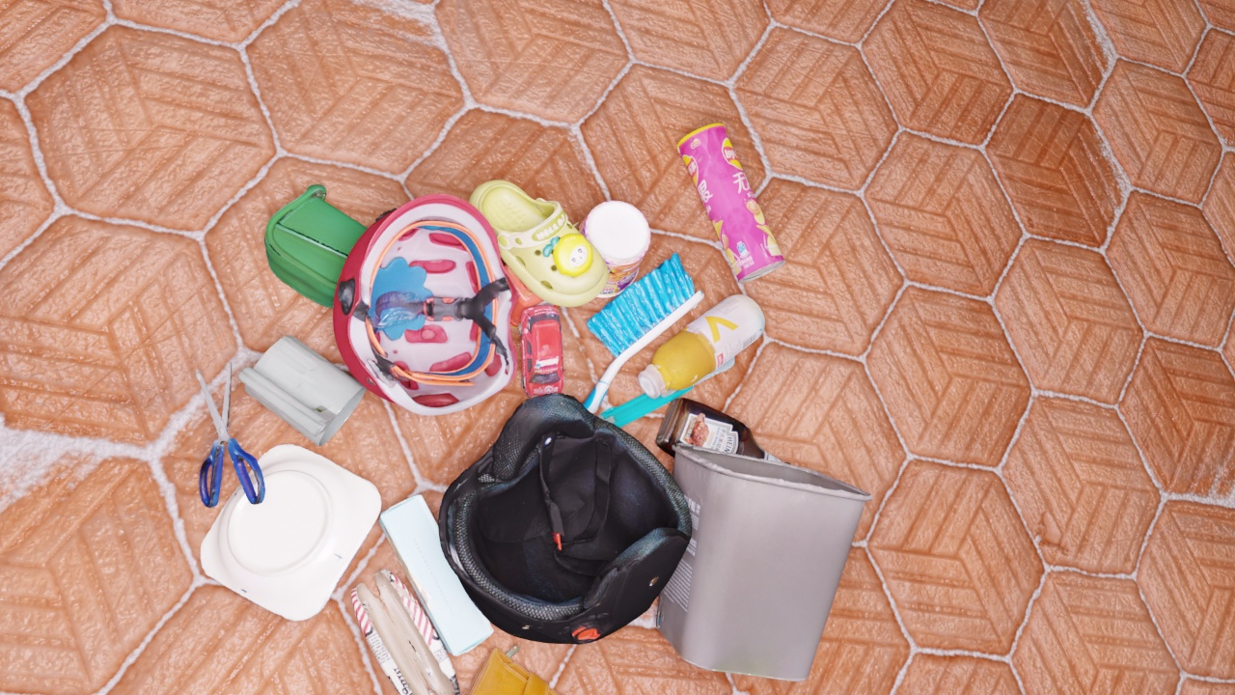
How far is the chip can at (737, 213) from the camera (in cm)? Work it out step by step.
Opposite edges: (697, 128), (763, 275)
Real size across the line of sight ≈ 22.0 cm
Size in the image = sqrt((763 - 697)^2 + (275 - 128)^2) = 161 px
Focal length ≈ 890 px
Depth = focal length * real size / size in the image = 890 * 22.0 / 161 = 121.6 cm
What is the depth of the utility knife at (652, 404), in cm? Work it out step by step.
Opposite edges: (600, 416), (734, 362)
Real size across the line of sight ≈ 18.7 cm
Size in the image = sqrt((734 - 600)^2 + (416 - 362)^2) = 144 px
Depth = focal length * real size / size in the image = 890 * 18.7 / 144 = 115.6 cm
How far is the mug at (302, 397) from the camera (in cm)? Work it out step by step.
Opposite edges: (261, 356), (346, 419)
Real size across the line of sight ≈ 11.5 cm
Size in the image = sqrt((346 - 261)^2 + (419 - 356)^2) = 106 px
Depth = focal length * real size / size in the image = 890 * 11.5 / 106 = 96.6 cm
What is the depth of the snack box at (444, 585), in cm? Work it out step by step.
Opposite edges: (397, 503), (473, 647)
Real size across the line of sight ≈ 17.9 cm
Size in the image = sqrt((473 - 397)^2 + (647 - 503)^2) = 163 px
Depth = focal length * real size / size in the image = 890 * 17.9 / 163 = 97.7 cm
